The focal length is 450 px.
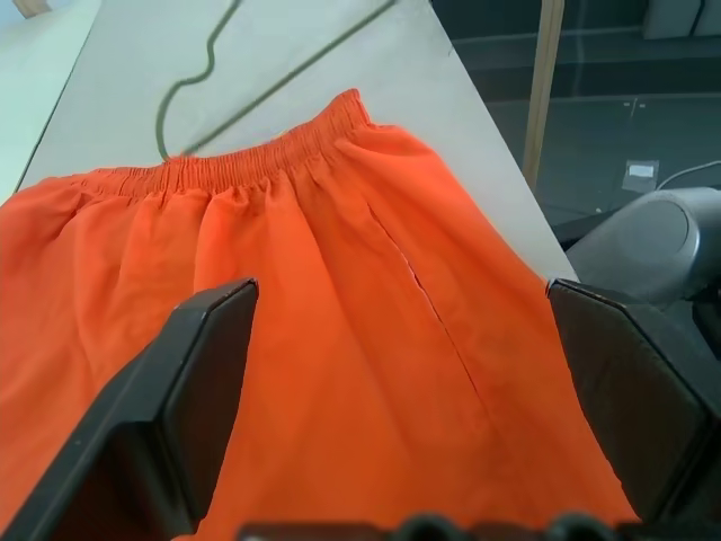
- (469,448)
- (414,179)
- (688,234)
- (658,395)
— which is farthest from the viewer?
(688,234)

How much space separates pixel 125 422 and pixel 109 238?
245mm

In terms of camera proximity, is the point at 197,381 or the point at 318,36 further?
the point at 318,36

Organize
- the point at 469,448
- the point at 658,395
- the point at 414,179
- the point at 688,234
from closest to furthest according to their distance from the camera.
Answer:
the point at 658,395 < the point at 469,448 < the point at 414,179 < the point at 688,234

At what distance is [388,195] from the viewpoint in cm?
24.0

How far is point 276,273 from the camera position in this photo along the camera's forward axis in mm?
222

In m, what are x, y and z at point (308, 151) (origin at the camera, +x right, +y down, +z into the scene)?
(-0.033, -0.075, 0.279)

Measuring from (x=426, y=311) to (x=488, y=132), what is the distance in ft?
0.474

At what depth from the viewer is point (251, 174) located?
0.281 meters

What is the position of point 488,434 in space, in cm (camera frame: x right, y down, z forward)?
(4.8, 6.2, 16.8)

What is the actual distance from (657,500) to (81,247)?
0.945 feet

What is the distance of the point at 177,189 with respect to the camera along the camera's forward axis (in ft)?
0.938

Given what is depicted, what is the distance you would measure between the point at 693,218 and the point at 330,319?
1.000 feet

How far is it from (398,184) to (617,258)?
258mm

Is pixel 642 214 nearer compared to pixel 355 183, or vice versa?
pixel 355 183

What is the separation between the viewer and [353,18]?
0.422 metres

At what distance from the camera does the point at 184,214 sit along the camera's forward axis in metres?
0.264

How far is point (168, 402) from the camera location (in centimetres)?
6.1

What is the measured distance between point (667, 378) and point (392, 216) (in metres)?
0.176

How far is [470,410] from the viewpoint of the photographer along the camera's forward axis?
0.572ft

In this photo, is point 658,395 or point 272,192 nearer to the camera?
point 658,395

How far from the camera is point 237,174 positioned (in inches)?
11.11

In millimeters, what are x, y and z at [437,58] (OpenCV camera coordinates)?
(61, -170, 351)
